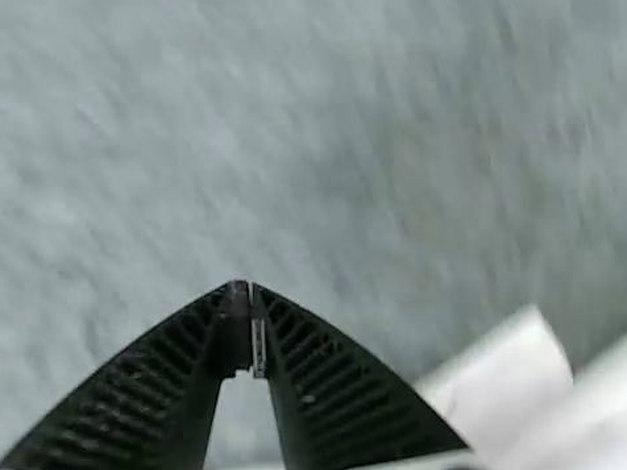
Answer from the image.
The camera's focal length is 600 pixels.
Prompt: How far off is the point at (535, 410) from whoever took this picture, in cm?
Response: 19.9

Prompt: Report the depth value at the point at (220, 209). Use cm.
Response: 17.7

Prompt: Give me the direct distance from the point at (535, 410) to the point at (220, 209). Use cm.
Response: 11.8

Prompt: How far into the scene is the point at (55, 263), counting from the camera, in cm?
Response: 16.9

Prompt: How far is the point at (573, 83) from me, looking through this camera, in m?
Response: 0.193

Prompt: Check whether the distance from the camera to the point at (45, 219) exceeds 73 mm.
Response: Yep.

